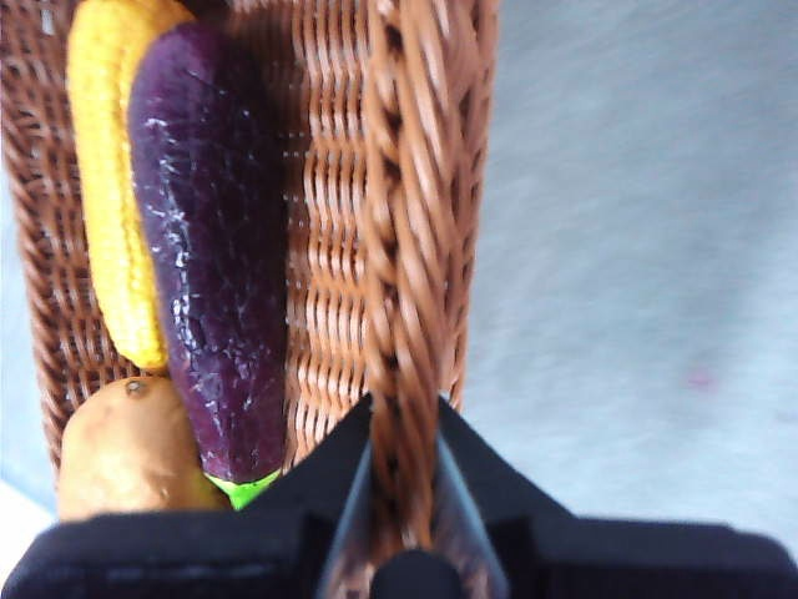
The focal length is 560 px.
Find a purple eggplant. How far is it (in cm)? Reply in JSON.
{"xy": [206, 167], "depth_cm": 16.1}
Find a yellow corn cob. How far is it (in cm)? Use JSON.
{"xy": [112, 34], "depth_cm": 17.6}
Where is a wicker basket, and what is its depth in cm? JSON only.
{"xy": [378, 84], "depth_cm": 9.9}
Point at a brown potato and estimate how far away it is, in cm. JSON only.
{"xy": [129, 452], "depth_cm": 19.0}
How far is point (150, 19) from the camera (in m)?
0.18
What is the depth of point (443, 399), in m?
0.12
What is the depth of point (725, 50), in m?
0.24
